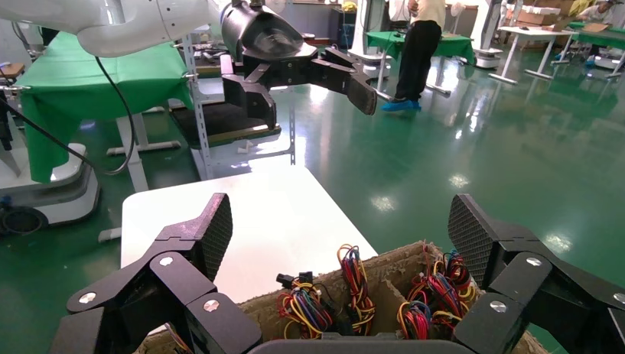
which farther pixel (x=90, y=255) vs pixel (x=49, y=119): pixel (x=90, y=255)
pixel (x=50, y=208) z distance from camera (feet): 5.4
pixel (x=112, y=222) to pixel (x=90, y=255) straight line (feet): 0.8
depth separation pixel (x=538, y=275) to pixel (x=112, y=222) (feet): 5.5
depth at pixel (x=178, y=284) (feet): 0.3
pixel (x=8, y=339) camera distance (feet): 4.0
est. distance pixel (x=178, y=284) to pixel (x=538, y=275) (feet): 0.3
